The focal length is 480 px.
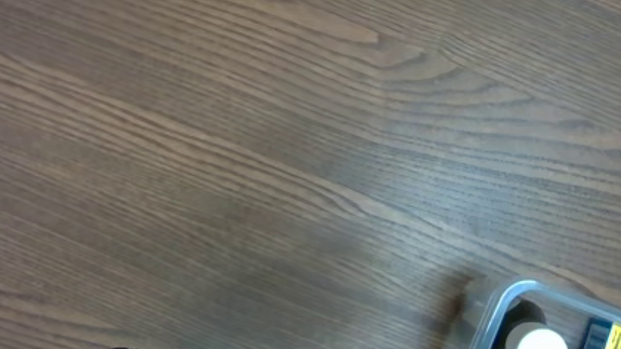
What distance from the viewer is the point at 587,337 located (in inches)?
13.44

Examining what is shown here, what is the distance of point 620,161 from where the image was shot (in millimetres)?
359

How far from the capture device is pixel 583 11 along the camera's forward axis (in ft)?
1.217

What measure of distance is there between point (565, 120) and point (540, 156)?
0.117 ft

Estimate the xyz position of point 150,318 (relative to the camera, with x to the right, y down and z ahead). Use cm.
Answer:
(-12.0, 10.9, 37.2)

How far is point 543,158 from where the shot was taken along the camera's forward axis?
0.363 m

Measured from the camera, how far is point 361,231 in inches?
14.46

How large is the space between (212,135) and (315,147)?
79 millimetres

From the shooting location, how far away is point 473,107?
37.0 cm

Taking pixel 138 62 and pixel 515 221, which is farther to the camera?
pixel 138 62

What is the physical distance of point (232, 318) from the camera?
36.8 centimetres

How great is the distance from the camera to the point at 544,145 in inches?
14.33

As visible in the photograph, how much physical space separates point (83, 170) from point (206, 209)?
9.6 cm

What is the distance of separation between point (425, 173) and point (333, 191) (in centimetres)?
7.3

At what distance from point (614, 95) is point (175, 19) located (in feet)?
1.152

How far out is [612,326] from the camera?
0.320 metres

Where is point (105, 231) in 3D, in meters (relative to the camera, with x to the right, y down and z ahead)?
(-0.152, 0.044, 0.380)

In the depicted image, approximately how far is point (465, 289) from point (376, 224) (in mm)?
86

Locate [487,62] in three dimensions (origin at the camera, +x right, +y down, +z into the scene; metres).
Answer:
(0.140, -0.089, 0.372)
